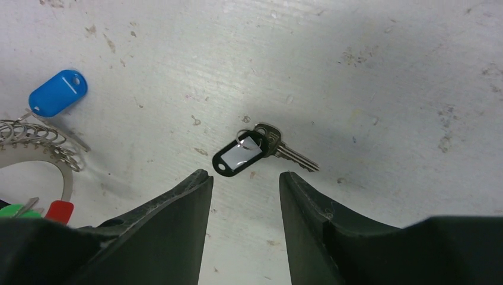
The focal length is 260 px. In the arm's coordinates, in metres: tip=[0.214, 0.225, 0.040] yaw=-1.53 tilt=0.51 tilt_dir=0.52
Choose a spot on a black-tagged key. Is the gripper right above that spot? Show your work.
Black-tagged key: at (239, 155)
Spot straight below the gripper: (257, 148)
Gap right in the picture ~ -0.013 m
Gap up in the picture ~ -0.008 m
Picture right, in the arm's axes = (cos(yaw), sin(yaw)) = (cos(-1.53), sin(-1.53)) = (0.041, -0.999)
Picture up, in the arm's axes = (-sin(yaw), cos(yaw)) = (0.999, 0.041)
Move = gap right * picture right + gap up * picture up = -0.013 * (0.041, -0.999) + (-0.008) * (0.999, 0.041) = (-0.009, 0.013) m
Goal = tip + move = (0.214, 0.225) + (-0.009, 0.013) = (0.205, 0.238) m
Distance to move = sqrt((-0.009)**2 + 0.013**2) = 0.016 m
Lined up (within 0.02 m)? 0.016 < 0.02, so yes
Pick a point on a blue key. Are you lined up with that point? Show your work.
Blue key: at (57, 92)
Spot straight below the gripper: (257, 148)
Gap right in the picture ~ -0.146 m
Gap up in the picture ~ 0.034 m
Picture right, in the arm's axes = (cos(yaw), sin(yaw)) = (cos(-1.53), sin(-1.53)) = (0.041, -0.999)
Picture up, in the arm's axes = (-sin(yaw), cos(yaw)) = (0.999, 0.041)
Move = gap right * picture right + gap up * picture up = -0.146 * (0.041, -0.999) + 0.034 * (0.999, 0.041) = (0.028, 0.147) m
Goal = tip + move = (0.214, 0.225) + (0.028, 0.147) = (0.242, 0.372) m
Distance to move = sqrt(0.028**2 + 0.147**2) = 0.150 m
Lined up (within 0.02 m)? 0.150 >= 0.02, so no
